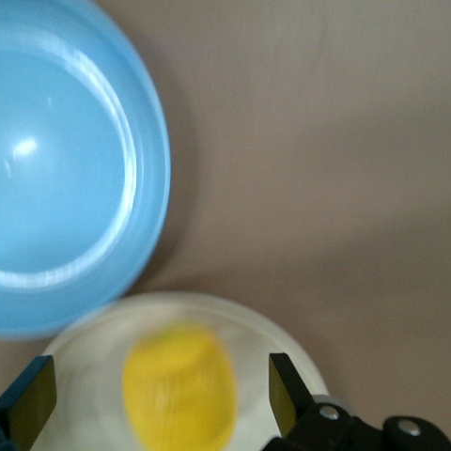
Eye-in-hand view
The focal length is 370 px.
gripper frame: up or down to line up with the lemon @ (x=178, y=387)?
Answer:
down
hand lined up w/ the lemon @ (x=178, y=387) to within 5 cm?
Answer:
yep
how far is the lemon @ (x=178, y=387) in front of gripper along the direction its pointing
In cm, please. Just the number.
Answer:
2.7
